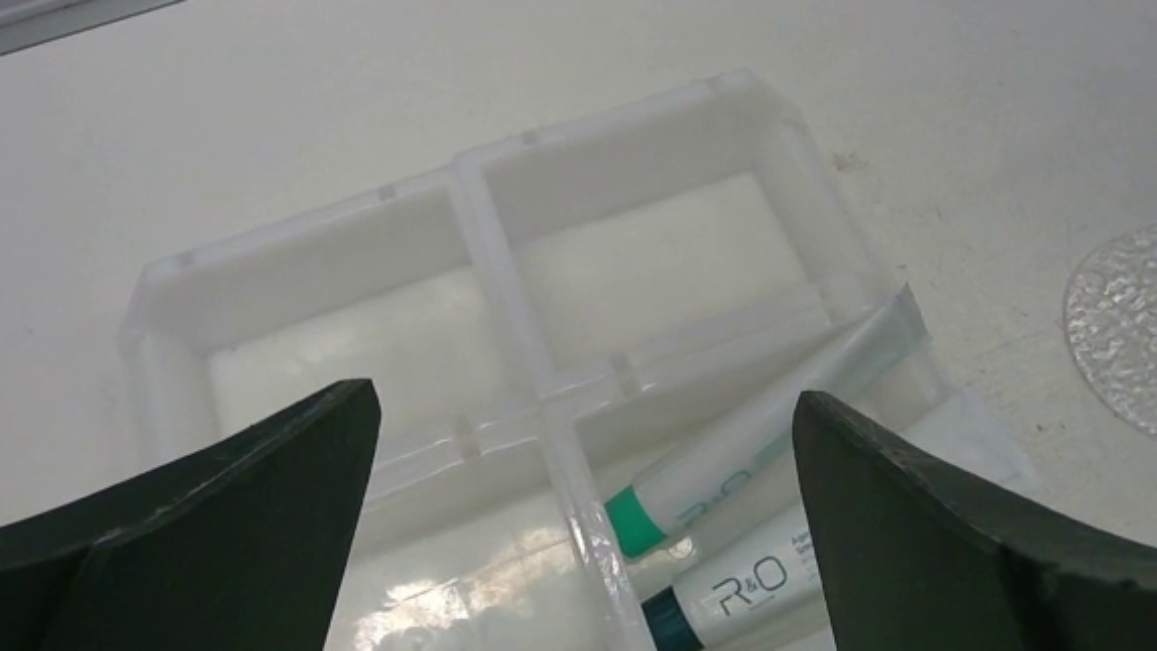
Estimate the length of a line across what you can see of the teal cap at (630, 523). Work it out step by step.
Actual size: about 2.6 cm
Edge pixels: (613, 498), (648, 549)
Size in the image = sqrt((648 - 613)^2 + (549 - 498)^2) = 62 px
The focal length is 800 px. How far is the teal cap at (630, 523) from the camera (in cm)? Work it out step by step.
Depth = focal length * actual size / size in the image = 800 * 2.6 / 62 = 33.5 cm
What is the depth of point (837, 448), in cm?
12.2
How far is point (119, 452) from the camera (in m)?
0.383
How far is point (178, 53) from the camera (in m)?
0.472
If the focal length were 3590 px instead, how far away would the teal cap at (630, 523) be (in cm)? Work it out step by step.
Depth = focal length * actual size / size in the image = 3590 * 2.6 / 62 = 150.5 cm
